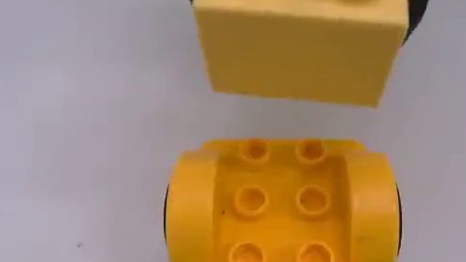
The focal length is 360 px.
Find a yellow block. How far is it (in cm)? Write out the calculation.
Location: (312, 29)
Opposite edges: (199, 32), (406, 32)
Apparent size = 406 − 199 = 207 px
Real size ≈ 3.2 cm
Depth = focal length × real size / apparent size = 360 × 3.2 / 207 = 5.6 cm
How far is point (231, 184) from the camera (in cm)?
9.4
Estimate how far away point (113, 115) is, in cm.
14.5
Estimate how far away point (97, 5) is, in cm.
18.9
